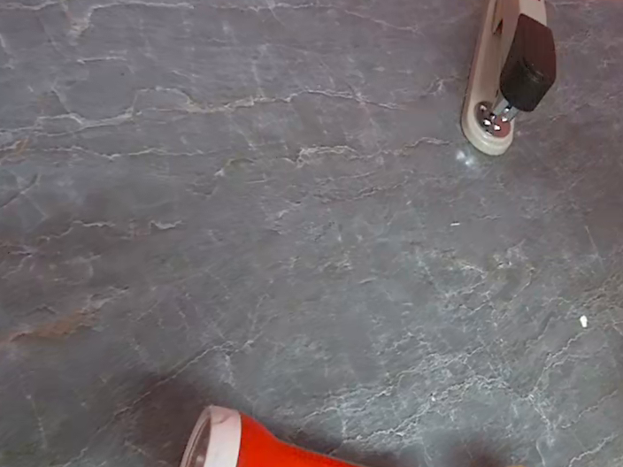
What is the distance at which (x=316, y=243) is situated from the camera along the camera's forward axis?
32.3cm

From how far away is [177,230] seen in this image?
0.301 m

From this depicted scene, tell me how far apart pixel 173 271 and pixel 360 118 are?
6.09 inches

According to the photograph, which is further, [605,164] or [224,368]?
[605,164]

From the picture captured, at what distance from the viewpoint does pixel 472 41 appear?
451 millimetres

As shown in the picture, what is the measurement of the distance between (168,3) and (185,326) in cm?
19.3

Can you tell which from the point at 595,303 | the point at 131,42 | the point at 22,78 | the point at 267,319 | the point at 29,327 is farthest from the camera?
the point at 595,303

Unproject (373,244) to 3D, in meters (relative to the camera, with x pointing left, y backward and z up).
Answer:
(-0.035, -0.335, -0.007)

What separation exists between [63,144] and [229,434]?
16.7 cm

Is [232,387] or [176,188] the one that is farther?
[176,188]

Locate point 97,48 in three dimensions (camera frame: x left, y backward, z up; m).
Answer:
(0.115, -0.338, 0.093)

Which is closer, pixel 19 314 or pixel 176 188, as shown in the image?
pixel 19 314

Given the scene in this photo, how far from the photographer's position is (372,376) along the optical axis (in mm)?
296

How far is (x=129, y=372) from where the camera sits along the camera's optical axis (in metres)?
0.262

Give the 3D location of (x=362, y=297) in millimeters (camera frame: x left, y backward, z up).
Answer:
(-28, -316, -33)

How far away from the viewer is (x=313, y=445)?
27.1 centimetres

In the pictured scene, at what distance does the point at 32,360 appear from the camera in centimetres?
25.2

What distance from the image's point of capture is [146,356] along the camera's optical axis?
0.875 ft

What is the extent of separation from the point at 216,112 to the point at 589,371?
259 millimetres

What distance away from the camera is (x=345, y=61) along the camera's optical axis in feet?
1.298

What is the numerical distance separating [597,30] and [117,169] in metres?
0.430

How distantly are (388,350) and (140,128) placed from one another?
16.9cm

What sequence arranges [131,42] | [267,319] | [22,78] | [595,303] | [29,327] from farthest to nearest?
[595,303], [131,42], [22,78], [267,319], [29,327]
